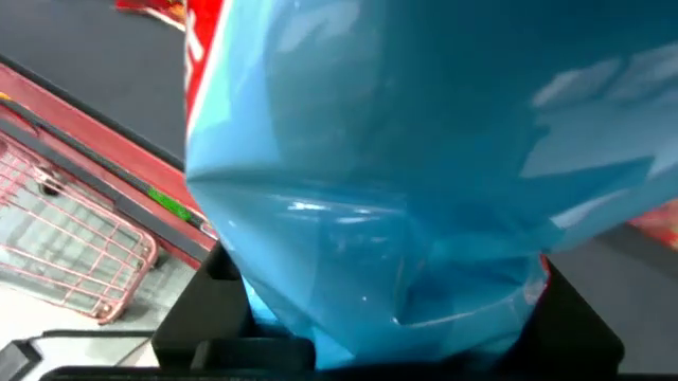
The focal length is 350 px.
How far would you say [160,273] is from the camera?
3.730 ft

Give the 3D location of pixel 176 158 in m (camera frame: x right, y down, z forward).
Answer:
(-0.159, -0.032, 0.347)

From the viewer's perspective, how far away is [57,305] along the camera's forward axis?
3.672 feet

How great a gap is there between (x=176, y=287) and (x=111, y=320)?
210 mm

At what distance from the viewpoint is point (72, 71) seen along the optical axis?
0.398m

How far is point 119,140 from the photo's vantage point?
351 millimetres

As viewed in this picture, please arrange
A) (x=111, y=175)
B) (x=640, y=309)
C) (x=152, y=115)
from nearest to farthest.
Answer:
(x=640, y=309) → (x=152, y=115) → (x=111, y=175)

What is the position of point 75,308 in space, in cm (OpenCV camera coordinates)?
(-83.1, 38.5, 110.5)

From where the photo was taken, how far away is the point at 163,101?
15.00 inches

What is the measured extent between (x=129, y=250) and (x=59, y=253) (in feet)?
0.789

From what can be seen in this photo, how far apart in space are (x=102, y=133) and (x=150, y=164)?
0.069m

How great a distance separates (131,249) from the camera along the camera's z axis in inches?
47.52

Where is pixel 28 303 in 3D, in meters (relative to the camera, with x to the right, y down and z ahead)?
(-1.001, 0.374, 1.127)

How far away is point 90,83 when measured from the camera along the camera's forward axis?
1.281 ft

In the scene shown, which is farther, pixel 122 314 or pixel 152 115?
pixel 122 314

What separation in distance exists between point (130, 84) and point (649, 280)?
0.569 meters

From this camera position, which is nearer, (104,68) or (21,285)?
(104,68)

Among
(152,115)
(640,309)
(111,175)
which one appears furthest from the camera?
(111,175)

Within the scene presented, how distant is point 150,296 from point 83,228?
1.315 ft

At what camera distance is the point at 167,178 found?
0.341 m

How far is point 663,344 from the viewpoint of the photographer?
0.287 meters

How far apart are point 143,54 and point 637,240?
57.3cm
